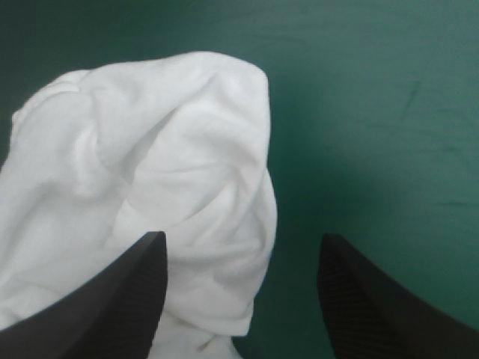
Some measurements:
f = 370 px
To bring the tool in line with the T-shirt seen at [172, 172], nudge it left.
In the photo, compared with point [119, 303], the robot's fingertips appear higher.
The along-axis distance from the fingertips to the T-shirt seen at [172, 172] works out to 1.8 centimeters.
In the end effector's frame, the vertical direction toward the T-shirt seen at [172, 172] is up.
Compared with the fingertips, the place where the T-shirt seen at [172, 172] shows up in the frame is higher.
